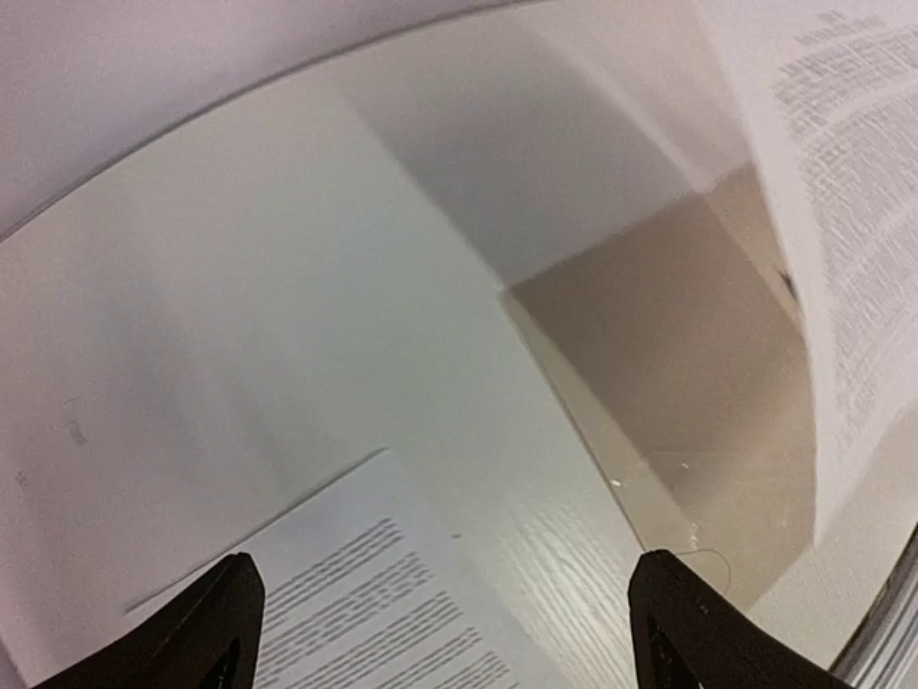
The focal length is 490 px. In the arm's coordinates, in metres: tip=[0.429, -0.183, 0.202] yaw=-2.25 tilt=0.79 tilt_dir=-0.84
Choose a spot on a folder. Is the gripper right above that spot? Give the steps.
Folder: at (689, 389)
Going straight down, the gripper lands at: (394, 531)
Offset right in the image ≈ 0.211 m
Offset up in the image ≈ 0.091 m
Image right, in the arm's axes = (cos(yaw), sin(yaw)) = (cos(-2.25), sin(-2.25)) = (-0.628, -0.778)
Image up, in the arm's axes = (-sin(yaw), cos(yaw)) = (0.778, -0.628)
Move = offset right × image right + offset up × image up = 0.211 × (-0.628, -0.778) + 0.091 × (0.778, -0.628) = (-0.062, -0.221) m
Target = tip + move = (0.429, -0.183) + (-0.062, -0.221) = (0.367, -0.404) m
Distance to move = √((-0.062)² + (-0.221)²) = 0.230 m
Lined up (within 0.02 m)? 0.230 ≥ 0.02, so no
